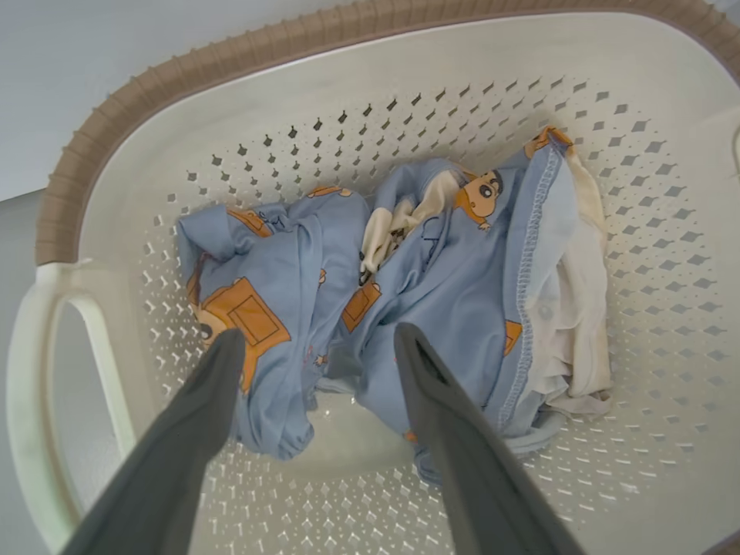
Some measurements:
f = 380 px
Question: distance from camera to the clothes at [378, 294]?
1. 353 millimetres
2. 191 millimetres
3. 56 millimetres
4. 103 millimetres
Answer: 2. 191 millimetres

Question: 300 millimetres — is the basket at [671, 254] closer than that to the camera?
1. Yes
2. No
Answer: 1. Yes

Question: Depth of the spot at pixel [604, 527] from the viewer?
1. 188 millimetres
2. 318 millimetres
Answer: 1. 188 millimetres

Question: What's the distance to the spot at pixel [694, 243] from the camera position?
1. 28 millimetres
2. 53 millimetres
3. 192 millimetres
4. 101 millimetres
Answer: 3. 192 millimetres

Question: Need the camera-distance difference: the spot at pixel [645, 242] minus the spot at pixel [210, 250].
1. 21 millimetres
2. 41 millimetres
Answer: 2. 41 millimetres

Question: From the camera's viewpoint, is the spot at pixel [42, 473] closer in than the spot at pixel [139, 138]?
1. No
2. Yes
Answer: 2. Yes

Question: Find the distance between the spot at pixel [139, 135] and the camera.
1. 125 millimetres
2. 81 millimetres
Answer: 1. 125 millimetres

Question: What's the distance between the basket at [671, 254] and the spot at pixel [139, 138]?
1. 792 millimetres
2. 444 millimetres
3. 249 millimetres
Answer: 3. 249 millimetres

